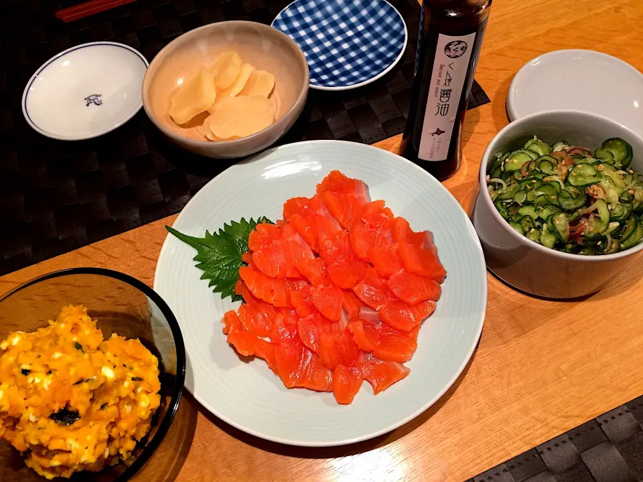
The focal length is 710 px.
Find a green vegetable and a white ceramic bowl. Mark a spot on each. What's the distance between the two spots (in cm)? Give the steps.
Green vegetable: at (222, 253), depth ≈ 49.2 cm
White ceramic bowl: at (201, 55), depth ≈ 57.9 cm
Difference across the image ≈ 16.3 cm
Depth difference = 57.9 - 49.2 = 8.7 cm
Distance = √(difference across the image² + depth difference²) = √(16.3² + 8.7²) = 18.5 cm
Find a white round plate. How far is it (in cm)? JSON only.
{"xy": [256, 379], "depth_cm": 45.0}
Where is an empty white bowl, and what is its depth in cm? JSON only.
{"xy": [85, 91], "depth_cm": 60.9}
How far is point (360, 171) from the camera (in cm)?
52.3
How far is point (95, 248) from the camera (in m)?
0.532
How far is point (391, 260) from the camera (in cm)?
46.9
